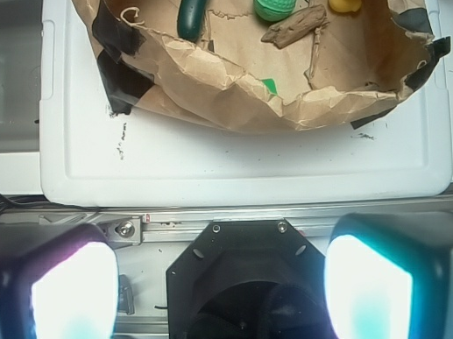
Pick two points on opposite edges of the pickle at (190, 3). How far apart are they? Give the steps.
True size ≈ 2.4 cm
Endpoints: (180, 1), (205, 7)
Apparent size = √((205 − 180)² + (7 − 1)²) = 26 px
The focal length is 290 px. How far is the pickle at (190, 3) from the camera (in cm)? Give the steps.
Depth = focal length × true size / apparent size = 290 × 2.4 / 26 = 26.8 cm
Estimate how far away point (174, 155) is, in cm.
28.4
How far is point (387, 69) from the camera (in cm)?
25.6
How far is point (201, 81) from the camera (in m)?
0.171
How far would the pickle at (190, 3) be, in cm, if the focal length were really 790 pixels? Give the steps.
Depth = focal length × true size / apparent size = 790 × 2.4 / 26 = 72.9 cm
